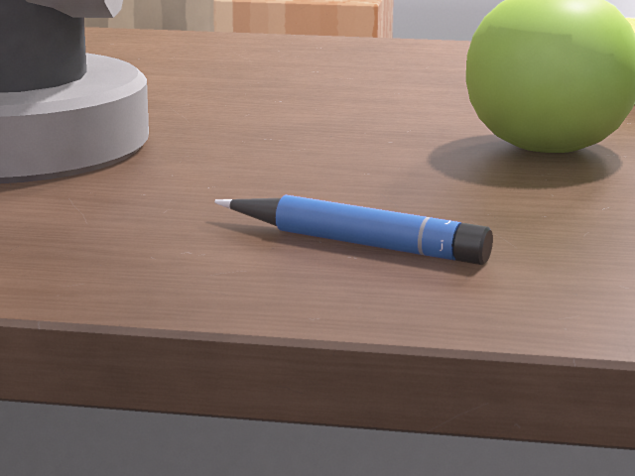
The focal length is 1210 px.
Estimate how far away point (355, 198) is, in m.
0.52
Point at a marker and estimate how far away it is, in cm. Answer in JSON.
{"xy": [371, 227], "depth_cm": 45.1}
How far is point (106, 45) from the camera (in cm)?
84.7
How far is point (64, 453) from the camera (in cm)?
184.6
